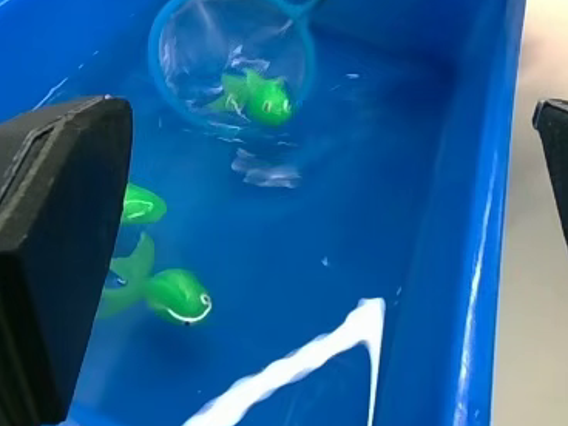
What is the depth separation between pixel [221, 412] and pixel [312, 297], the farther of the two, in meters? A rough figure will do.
0.03 m.
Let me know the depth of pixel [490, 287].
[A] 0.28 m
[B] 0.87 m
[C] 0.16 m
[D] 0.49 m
C
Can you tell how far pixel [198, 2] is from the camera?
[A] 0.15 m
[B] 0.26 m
B
